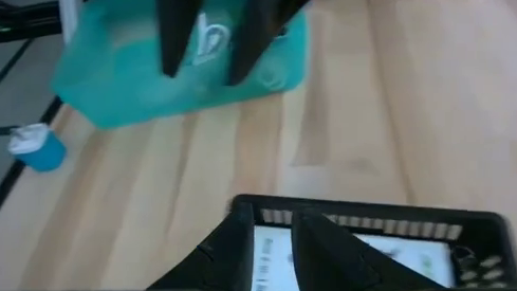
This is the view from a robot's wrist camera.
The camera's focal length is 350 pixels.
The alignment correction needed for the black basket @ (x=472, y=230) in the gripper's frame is 11.5 centimeters right and 4.6 centimeters down.
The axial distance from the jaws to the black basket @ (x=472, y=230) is 6.8 centimeters.
